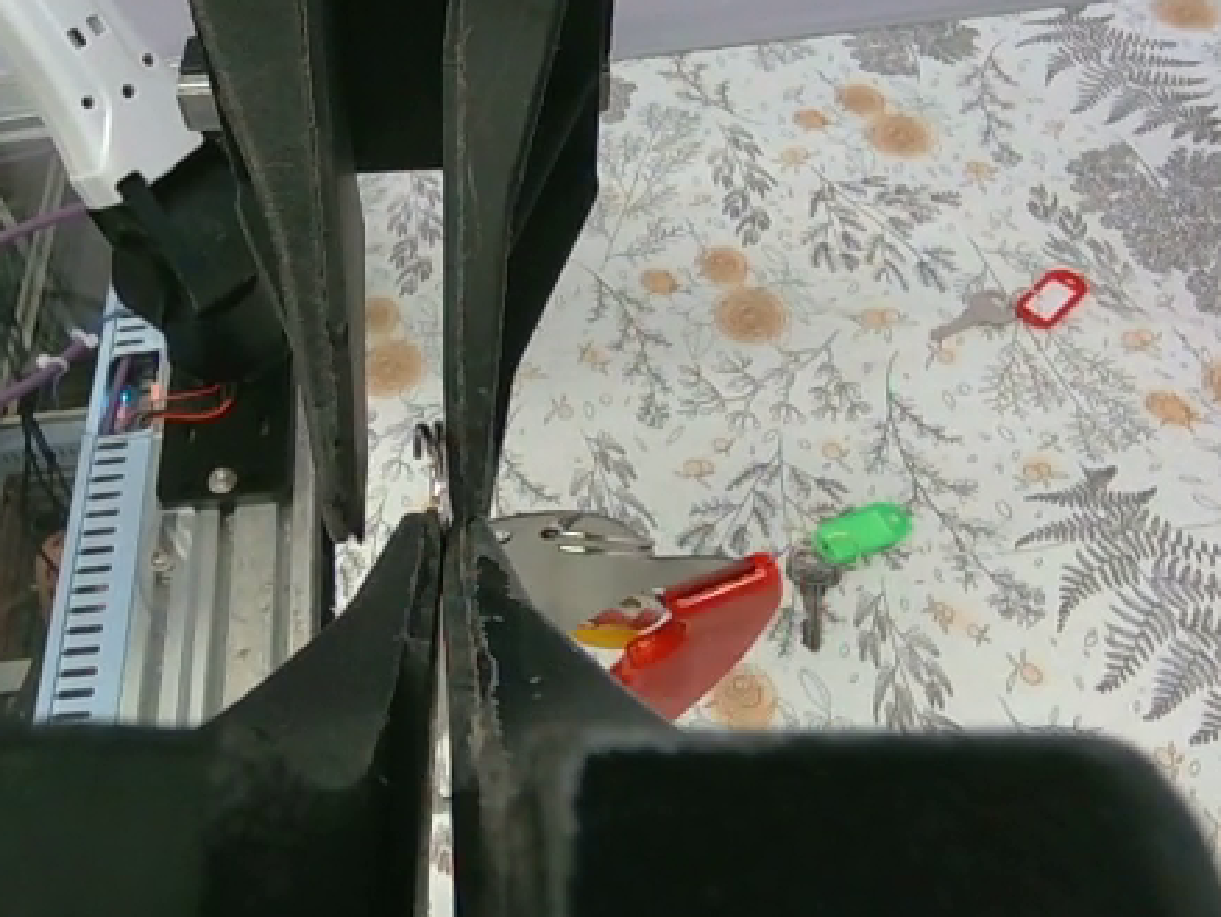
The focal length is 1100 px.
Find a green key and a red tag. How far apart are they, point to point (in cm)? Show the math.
Green key: pixel (868, 530), depth: about 50.9 cm
Red tag: pixel (1060, 288), depth: about 58.9 cm
Difference across the image: about 18.3 cm
Depth difference = 58.9 - 50.9 = 8.0 cm
Distance = sqrt(difference across the image^2 + depth difference^2) = sqrt(18.3^2 + 8.0^2) = 20.0 cm
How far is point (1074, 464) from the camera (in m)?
0.525
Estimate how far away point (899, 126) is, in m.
0.684
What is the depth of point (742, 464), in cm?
54.5
